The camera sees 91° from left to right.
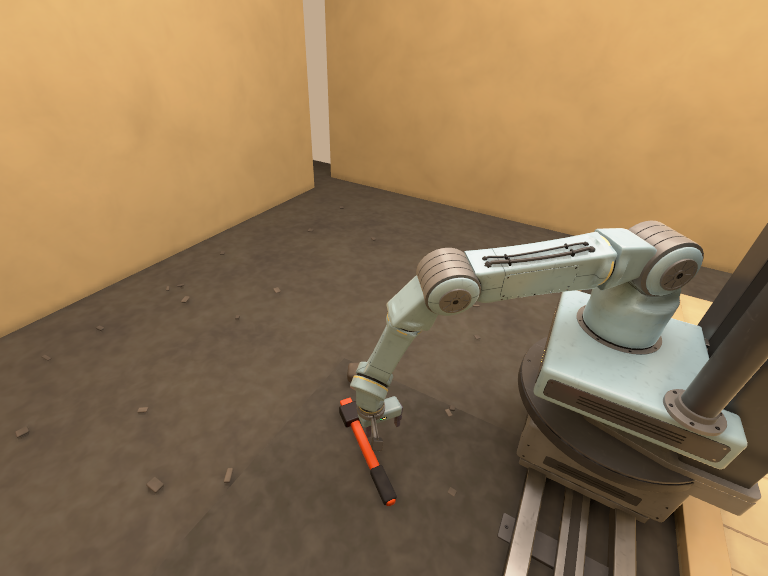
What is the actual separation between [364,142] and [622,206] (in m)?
1.577

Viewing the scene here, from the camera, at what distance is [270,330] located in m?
1.396

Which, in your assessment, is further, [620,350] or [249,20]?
[249,20]

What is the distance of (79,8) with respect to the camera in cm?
121.9

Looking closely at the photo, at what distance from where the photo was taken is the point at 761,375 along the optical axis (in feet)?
1.972

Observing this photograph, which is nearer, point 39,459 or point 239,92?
point 39,459

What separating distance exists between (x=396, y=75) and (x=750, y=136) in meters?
1.714

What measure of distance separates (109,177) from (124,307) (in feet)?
1.649

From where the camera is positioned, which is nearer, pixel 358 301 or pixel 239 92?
pixel 358 301

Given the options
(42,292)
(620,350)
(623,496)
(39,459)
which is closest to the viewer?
(620,350)

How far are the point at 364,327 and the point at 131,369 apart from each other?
0.779m

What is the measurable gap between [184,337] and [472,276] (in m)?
1.135

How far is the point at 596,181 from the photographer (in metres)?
1.978

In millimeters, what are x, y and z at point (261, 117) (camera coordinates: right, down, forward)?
(-652, -907, 2008)

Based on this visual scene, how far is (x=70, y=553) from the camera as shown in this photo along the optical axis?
80.0 centimetres

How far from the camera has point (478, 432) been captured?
1074 mm

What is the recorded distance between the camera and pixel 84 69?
4.198 ft

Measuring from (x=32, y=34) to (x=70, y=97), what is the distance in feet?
0.589

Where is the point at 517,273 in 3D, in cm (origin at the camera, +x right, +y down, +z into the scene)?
(22.8, -2.5, 64.6)

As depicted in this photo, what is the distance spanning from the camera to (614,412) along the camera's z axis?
2.234ft

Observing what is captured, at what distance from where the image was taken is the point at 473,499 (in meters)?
0.921

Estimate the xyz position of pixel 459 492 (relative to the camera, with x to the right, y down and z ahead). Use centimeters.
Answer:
(18.7, 50.6, 93.3)

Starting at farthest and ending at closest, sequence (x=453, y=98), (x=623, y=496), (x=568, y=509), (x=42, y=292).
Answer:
(x=453, y=98)
(x=42, y=292)
(x=568, y=509)
(x=623, y=496)
